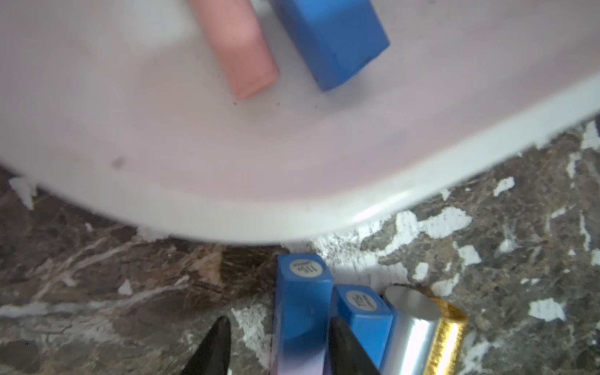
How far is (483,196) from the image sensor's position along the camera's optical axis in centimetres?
12.4

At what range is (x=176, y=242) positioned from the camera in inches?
3.74

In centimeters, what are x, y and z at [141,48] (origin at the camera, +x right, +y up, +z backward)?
(-5.2, 4.2, -7.6)

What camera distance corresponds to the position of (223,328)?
84 mm

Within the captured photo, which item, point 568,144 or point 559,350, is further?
point 559,350

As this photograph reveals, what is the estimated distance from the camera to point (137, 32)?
0.245 feet

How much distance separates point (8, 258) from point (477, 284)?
0.209 meters

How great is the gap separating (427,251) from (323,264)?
56mm

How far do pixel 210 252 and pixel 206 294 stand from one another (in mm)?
19

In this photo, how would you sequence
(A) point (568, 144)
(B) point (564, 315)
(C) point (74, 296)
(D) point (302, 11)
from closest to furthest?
1. (D) point (302, 11)
2. (C) point (74, 296)
3. (A) point (568, 144)
4. (B) point (564, 315)

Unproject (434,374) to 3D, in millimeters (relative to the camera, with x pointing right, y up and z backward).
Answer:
(62, -81, -117)

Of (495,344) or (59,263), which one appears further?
(495,344)

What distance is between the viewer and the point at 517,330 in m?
0.148

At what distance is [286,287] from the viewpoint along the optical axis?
0.293 ft

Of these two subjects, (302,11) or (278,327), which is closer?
(302,11)

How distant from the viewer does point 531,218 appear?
13.2 cm

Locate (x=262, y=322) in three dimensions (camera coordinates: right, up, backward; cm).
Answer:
(-1.8, -5.8, -11.1)

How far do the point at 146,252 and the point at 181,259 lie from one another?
0.046ft

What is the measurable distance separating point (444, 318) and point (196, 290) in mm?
111

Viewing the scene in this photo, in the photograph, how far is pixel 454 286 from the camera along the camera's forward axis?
0.431 ft

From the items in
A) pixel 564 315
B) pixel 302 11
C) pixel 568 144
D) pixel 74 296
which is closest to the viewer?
pixel 302 11

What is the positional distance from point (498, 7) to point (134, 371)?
204 mm

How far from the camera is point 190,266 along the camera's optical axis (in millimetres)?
98
